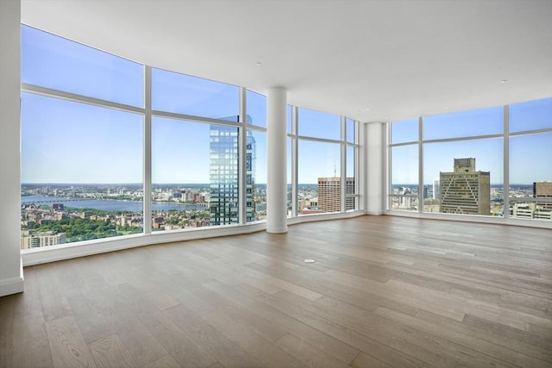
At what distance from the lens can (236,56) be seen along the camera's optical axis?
4.48 meters

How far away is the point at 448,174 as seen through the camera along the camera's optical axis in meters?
8.75

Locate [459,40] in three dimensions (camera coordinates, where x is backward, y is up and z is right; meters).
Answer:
(-3.96, 2.18, 2.78)

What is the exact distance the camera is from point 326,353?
1.75m

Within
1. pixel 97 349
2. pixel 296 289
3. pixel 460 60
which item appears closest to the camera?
pixel 97 349

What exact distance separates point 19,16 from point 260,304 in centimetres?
405

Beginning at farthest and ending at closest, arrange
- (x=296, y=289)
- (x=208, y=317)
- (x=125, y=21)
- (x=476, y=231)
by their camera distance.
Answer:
(x=476, y=231)
(x=125, y=21)
(x=296, y=289)
(x=208, y=317)

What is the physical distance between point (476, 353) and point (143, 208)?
5.09 metres

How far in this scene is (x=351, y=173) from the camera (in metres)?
9.62

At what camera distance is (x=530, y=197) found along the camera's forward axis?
284 inches

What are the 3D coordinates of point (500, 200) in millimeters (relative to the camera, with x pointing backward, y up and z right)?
(-7727, -485, 6656)

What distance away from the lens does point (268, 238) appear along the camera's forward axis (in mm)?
5562

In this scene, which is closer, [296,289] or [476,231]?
[296,289]

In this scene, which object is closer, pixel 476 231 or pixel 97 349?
pixel 97 349

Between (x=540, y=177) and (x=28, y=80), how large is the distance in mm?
11360

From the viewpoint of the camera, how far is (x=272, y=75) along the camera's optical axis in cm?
532

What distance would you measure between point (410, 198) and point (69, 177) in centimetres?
980

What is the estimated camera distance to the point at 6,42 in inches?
110

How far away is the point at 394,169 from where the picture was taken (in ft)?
32.6

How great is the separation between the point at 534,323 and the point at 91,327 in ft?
11.8

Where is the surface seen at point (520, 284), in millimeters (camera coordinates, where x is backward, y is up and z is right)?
(-2979, -1152, 2792)

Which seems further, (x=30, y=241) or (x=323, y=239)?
(x=323, y=239)

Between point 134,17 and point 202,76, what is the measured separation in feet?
6.43
